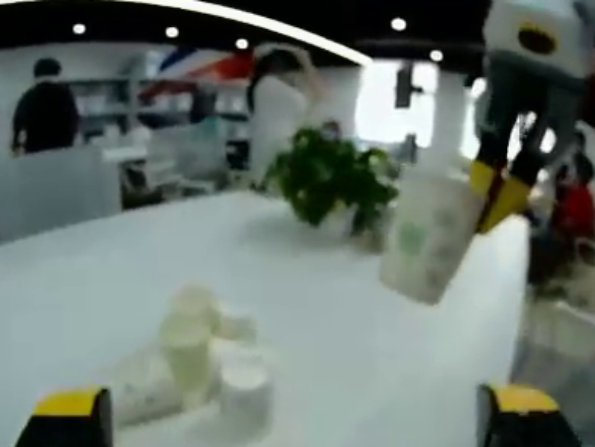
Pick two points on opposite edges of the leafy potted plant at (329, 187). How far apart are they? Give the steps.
Actual size ≈ 25.5 cm
Opposite edges: (318, 226), (345, 139)
Size in pixels = √((345 - 318)² + (226 - 139)²) = 91 px
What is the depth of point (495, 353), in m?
0.48
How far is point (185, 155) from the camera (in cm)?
265.6
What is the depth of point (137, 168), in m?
2.54
